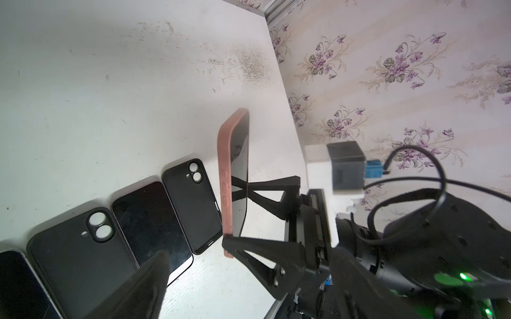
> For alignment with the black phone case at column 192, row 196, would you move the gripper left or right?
left
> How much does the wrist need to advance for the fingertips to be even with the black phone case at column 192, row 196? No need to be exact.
20 cm
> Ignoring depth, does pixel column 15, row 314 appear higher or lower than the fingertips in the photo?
lower
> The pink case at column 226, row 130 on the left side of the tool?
yes
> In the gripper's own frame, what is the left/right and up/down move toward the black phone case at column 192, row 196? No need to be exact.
left 11 cm, down 12 cm
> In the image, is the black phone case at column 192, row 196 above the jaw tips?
yes
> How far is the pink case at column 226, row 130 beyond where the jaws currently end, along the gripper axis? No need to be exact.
8 cm
